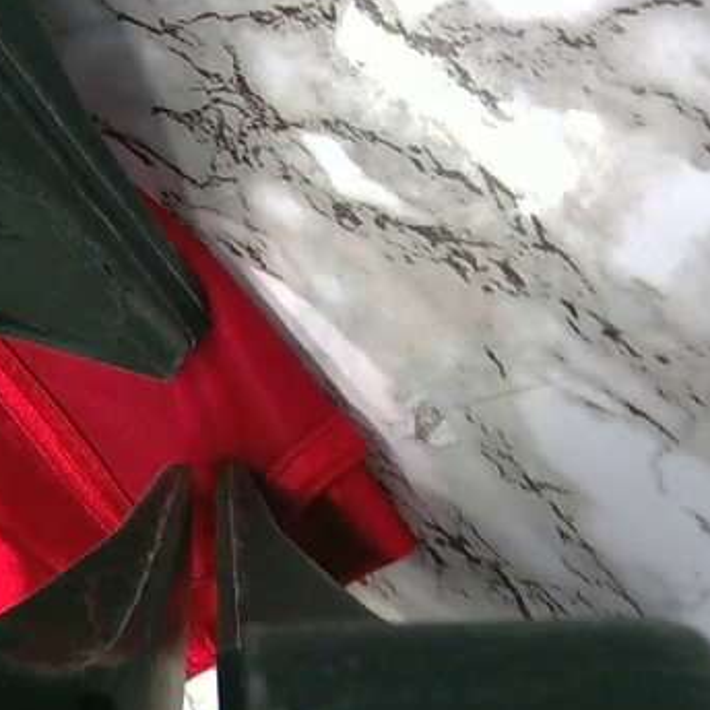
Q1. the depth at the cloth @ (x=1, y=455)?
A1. roughly 20.6 centimetres

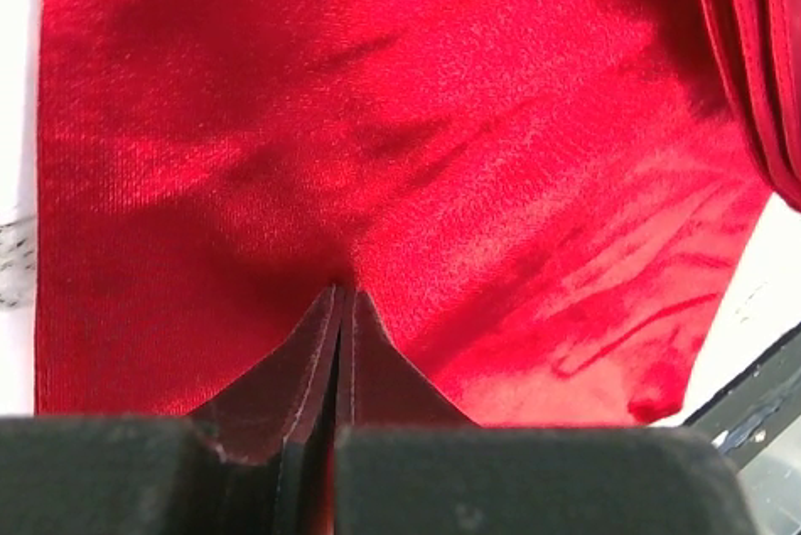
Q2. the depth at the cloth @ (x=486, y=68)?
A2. roughly 14.3 centimetres

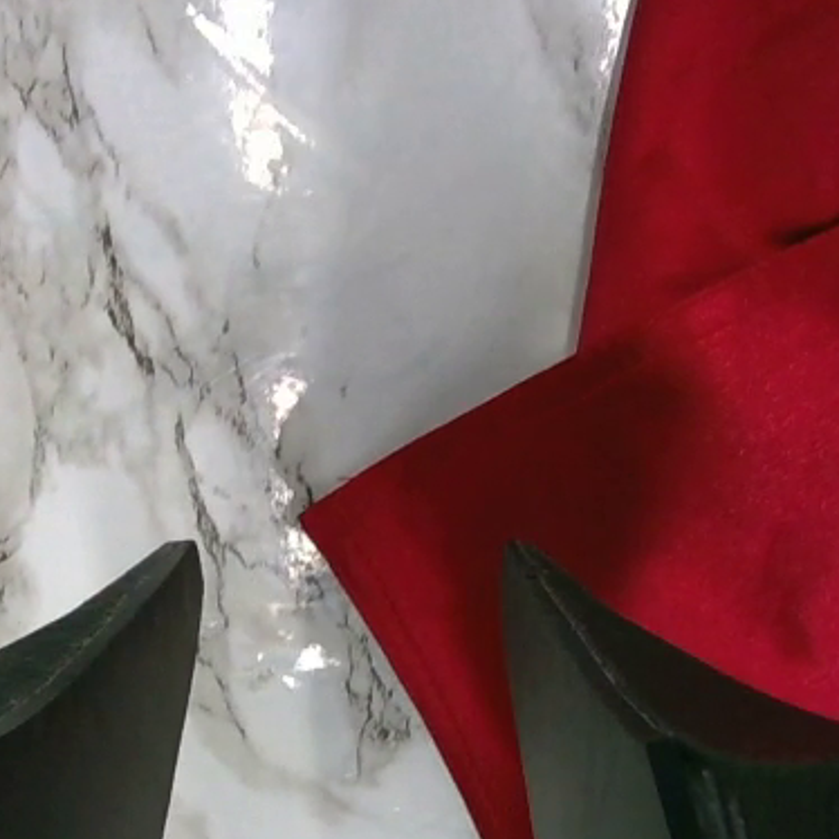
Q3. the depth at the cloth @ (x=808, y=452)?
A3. roughly 16.2 centimetres

